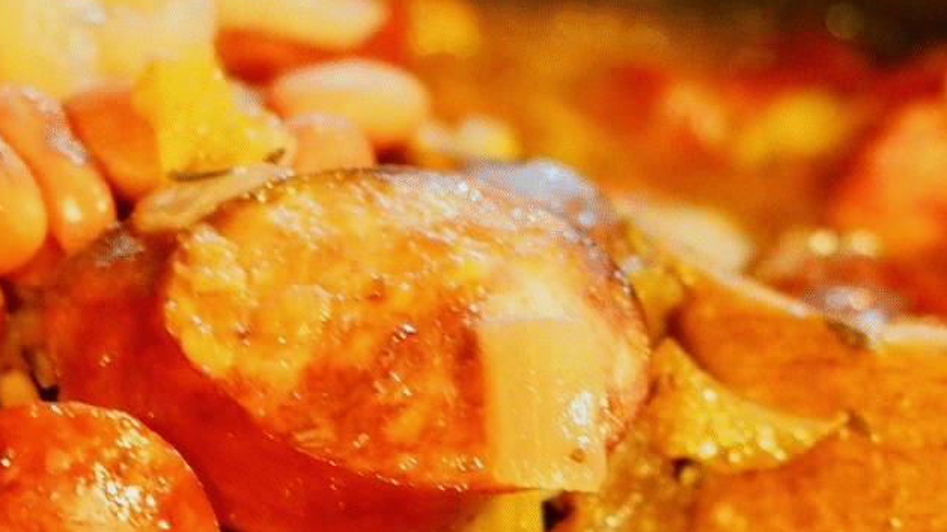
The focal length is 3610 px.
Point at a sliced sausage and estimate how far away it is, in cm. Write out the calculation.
Location: (365, 351)
Endpoints: (50, 339), (646, 362)
Span in the image = √((646 − 50)² + (362 − 339)²) = 596 px
Real span ≈ 3.9 cm
Depth = focal length × real span ÷ span in the image = 3610 × 3.9 ÷ 596 = 23.6 cm
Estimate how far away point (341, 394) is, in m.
0.232
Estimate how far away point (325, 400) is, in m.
0.232
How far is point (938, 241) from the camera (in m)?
0.307
